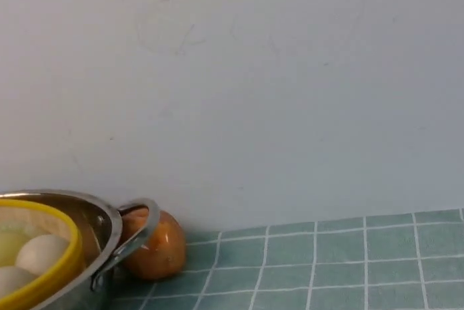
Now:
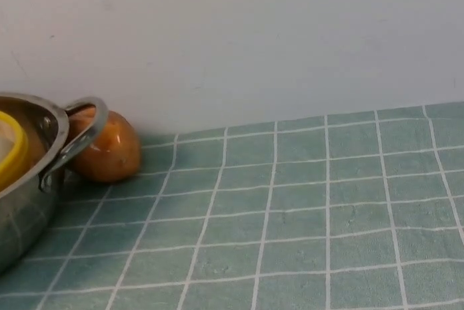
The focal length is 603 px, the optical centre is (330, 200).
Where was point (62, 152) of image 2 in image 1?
[115, 253]
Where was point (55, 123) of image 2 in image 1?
[109, 222]
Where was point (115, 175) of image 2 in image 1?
[160, 273]
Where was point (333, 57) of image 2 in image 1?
[373, 162]
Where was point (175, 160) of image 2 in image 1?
[217, 257]
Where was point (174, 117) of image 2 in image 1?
[218, 216]
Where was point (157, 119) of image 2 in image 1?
[202, 217]
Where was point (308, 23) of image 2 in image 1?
[349, 131]
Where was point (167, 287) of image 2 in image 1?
out of view
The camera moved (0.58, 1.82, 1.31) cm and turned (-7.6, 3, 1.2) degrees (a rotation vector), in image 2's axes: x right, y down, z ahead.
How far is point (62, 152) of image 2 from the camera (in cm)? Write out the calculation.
Same point in image 1: (115, 253)
Lens distortion: small
Without the rotation = (115, 253) rotated by (7.6, -3, -1.2) degrees = (80, 178)
Disparity in y = 178 - 152 = 26 px
Pixels from centre = 178 - 200 = -22 px
Depth = (focal length * move down - pixels from centre * move ahead) / disparity = (603 * 1.82 - (-22) * 1.31) / 26 = (1097.46 - (-28.82)) / 26 = 1126.28 / 26 = 43.3 cm
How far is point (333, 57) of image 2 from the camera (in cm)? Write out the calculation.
Same point in image 1: (373, 162)
Lens distortion: small
Without the rotation = (373, 162) rotated by (7.6, -3, -1.2) degrees = (340, 80)
Disparity in y = 80 - 57 = 23 px
Pixels from centre = 80 - 200 = -120 px
Depth = (focal length * move down - pixels from centre * move ahead) / disparity = (603 * 1.82 - (-120) * 1.31) / 23 = (1097.46 - (-157.2)) / 23 = 1254.66 / 23 = 54.6 cm
